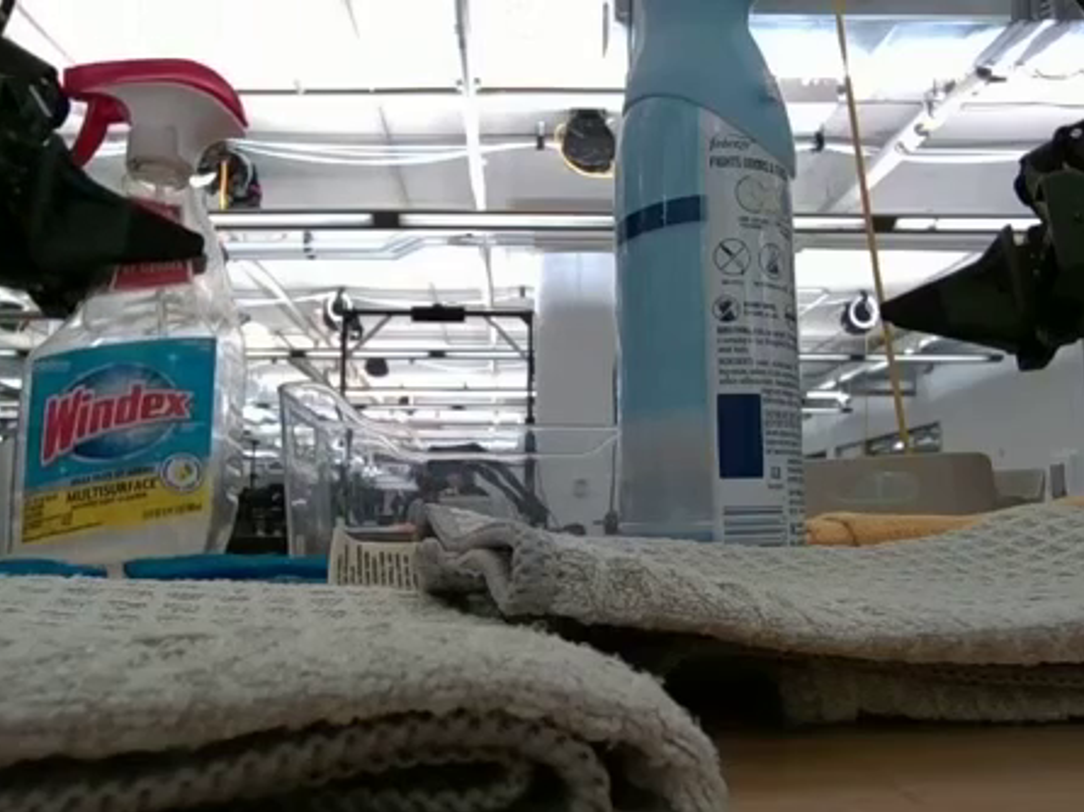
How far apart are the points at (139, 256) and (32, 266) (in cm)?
7.2
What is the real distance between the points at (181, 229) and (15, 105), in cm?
8.7
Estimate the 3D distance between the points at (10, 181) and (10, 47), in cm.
8.3
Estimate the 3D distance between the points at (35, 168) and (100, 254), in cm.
4.4
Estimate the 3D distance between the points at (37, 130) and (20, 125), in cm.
1.8
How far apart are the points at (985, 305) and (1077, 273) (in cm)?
8.2
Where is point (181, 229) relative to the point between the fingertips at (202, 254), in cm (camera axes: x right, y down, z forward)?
-0.4, -0.8, -1.9
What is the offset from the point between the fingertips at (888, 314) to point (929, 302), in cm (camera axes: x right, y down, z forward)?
1.5, -0.4, -2.0
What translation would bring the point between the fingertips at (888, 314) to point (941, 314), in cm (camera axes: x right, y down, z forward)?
1.9, 0.4, -2.5
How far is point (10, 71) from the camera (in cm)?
38.2
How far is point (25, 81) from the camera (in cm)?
38.4
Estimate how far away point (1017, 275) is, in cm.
43.4
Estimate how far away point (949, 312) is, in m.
0.467
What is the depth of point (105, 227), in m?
0.387
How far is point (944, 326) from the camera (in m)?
0.474
